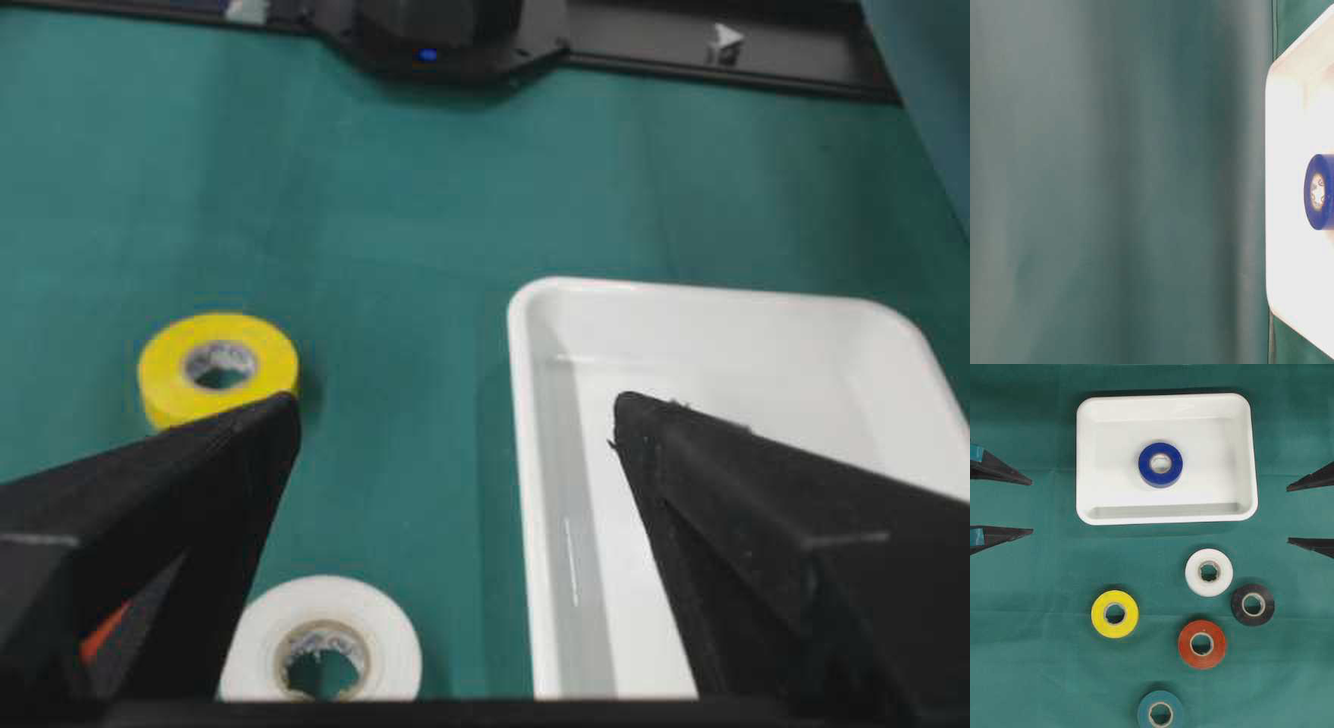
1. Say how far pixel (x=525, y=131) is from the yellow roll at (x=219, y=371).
293 millimeters
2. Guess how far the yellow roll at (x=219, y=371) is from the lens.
480 millimeters
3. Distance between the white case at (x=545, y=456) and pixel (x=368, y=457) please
84 millimeters
